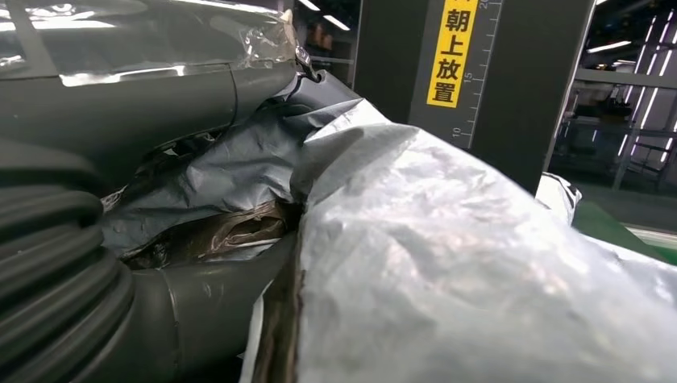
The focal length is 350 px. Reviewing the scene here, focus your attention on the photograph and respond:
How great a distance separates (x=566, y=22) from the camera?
217 millimetres

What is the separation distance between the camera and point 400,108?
0.262 m

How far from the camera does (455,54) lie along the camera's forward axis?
24.1 cm

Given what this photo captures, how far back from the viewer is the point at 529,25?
0.223 meters

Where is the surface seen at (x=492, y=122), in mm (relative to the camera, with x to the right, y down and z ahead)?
(109, -49, 245)

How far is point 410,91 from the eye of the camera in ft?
0.842

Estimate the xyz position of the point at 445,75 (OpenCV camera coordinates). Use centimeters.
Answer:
(7.6, -8.2, 24.6)

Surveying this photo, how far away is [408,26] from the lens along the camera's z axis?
24.6 centimetres

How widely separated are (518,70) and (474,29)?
41mm

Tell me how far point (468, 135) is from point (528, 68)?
0.057 metres

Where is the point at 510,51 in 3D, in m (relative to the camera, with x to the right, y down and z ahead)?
(0.115, -0.093, 0.230)

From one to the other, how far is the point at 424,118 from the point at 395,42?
0.059 metres

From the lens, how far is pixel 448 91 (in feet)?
0.815

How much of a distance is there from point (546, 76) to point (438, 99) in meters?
0.070

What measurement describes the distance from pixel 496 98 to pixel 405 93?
0.063 metres

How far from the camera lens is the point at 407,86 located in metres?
0.256

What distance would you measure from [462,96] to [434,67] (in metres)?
0.029

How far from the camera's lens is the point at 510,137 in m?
0.244
